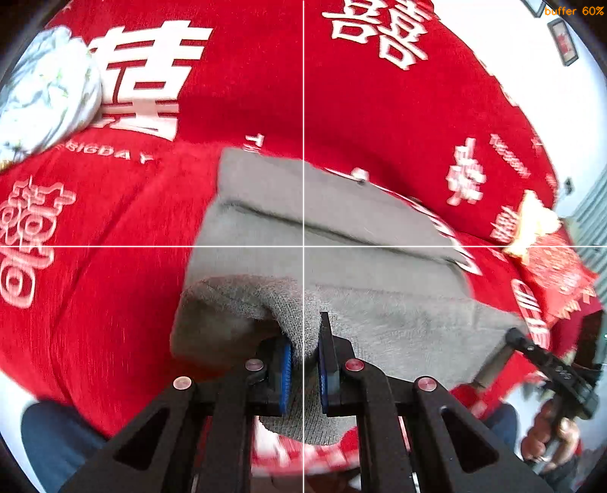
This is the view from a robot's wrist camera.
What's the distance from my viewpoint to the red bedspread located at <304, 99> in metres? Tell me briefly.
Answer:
Depth: 0.375 m.
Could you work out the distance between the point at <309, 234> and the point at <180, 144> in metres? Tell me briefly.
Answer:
About 0.348 m, straight-line.
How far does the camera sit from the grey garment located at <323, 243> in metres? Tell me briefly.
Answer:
About 0.263 m from the camera.
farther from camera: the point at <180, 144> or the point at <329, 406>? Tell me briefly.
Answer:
It's the point at <180, 144>.
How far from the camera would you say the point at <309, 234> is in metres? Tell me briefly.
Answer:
It's roughly 0.265 m from the lens.
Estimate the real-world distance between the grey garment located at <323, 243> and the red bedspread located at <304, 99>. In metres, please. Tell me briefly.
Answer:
I get 0.312 m.
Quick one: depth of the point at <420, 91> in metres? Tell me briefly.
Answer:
Approximately 0.392 m.
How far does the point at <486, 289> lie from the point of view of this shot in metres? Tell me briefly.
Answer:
The point at <486, 289> sits about 0.441 m away.
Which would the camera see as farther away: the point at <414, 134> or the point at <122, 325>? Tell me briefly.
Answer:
The point at <414, 134> lies farther out.
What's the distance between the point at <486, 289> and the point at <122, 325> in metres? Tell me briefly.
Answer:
About 0.662 m apart.
